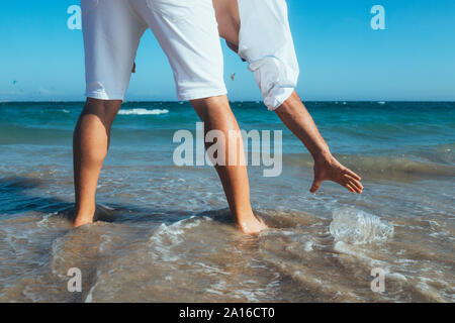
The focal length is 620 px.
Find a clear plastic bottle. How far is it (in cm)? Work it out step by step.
Position in the image: (359, 226)
Endpoints: (331, 223), (392, 231)
Size in pixels = √((392 - 331)² + (231 - 223)²) = 62 px
Real size ≈ 19.0 cm
Distance = focal length × real size / size in pixels = 620 × 19.0 / 62 = 190.0 cm
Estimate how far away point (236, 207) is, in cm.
186.6
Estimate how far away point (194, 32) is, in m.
1.700
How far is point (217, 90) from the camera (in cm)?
175.1
